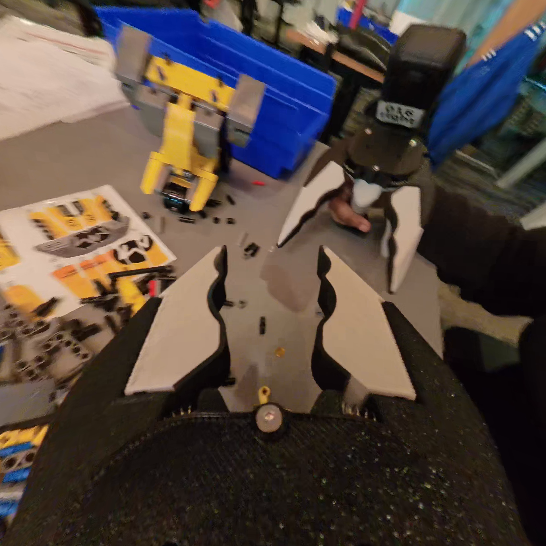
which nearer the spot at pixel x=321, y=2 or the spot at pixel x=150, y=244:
spot at pixel x=150, y=244
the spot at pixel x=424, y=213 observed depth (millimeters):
207
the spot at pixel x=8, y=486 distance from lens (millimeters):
119
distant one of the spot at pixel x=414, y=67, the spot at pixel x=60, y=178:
spot at pixel x=60, y=178
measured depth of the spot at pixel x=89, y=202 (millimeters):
241
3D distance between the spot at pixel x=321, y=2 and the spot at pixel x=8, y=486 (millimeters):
6424
